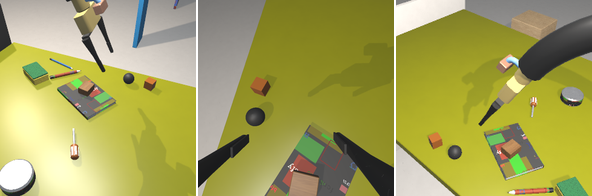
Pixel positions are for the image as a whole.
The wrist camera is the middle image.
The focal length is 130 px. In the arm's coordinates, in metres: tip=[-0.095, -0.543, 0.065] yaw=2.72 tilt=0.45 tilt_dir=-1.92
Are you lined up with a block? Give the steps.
Block: at (303, 184)
Spot straight below the gripper: (297, 145)
Gap right in the picture ≈ 0.011 m
Gap up in the picture ≈ -0.066 m
Picture right, in the arm's axes = (cos(yaw), sin(yaw)) = (cos(2.72), sin(2.72)) = (-0.912, 0.409)
Picture up, in the arm's axes = (-sin(yaw), cos(yaw)) = (-0.409, -0.912)
Move = gap right × picture right + gap up × picture up = 0.011 × (-0.912, 0.409) + (-0.066) × (-0.409, -0.912) = (0.017, 0.065) m
New position = tip + move = (-0.095, -0.543) + (0.017, 0.065) = (-0.078, -0.478) m
Distance to move = √(0.017² + 0.065²) = 0.067 m
Lined up (within 0.02 m)? 0.067 ≥ 0.02, so no
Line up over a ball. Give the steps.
Ball: at (255, 116)
Spot straight below the gripper: (297, 145)
Gap right in the picture ≈ -0.088 m
Gap up in the picture ≈ 0.058 m
Picture right, in the arm's axes = (cos(yaw), sin(yaw)) = (cos(2.72), sin(2.72)) = (-0.912, 0.409)
Picture up, in the arm's axes = (-sin(yaw), cos(yaw)) = (-0.409, -0.912)
Move = gap right × picture right + gap up × picture up = -0.088 × (-0.912, 0.409) + 0.058 × (-0.409, -0.912) = (0.057, -0.089) m
New position = tip + move = (-0.095, -0.543) + (0.057, -0.089) = (-0.038, -0.632) m
Distance to move = √(0.057² + (-0.089)²) = 0.106 m
Lined up before the move (within 0.02 m)? 0.106 ≥ 0.02, so no
